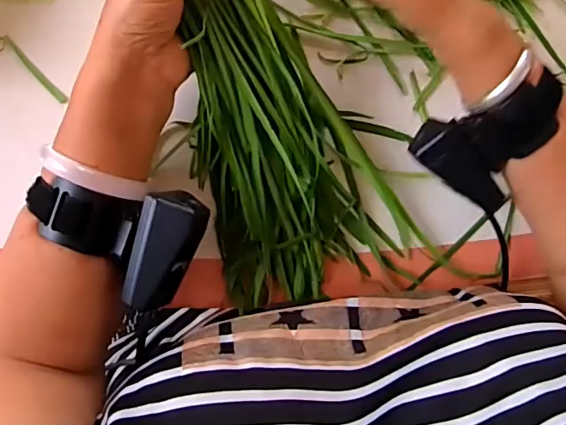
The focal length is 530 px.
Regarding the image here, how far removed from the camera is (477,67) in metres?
0.284

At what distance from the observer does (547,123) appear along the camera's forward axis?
0.927ft

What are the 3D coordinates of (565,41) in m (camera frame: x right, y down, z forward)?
(0.262, -0.135, 0.411)

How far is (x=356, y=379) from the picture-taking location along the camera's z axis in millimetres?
262

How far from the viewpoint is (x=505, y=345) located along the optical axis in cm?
25.5

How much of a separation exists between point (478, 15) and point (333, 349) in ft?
0.655

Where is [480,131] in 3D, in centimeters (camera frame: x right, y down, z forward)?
(12.3, -4.4, 30.8)

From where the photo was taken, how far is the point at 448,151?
312 millimetres

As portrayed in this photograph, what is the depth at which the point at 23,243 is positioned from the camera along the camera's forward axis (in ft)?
0.905

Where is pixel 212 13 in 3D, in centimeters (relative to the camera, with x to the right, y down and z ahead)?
(-4.1, -11.6, 29.1)

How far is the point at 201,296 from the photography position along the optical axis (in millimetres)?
347

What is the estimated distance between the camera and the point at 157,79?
29.0cm

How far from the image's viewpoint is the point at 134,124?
0.290 m
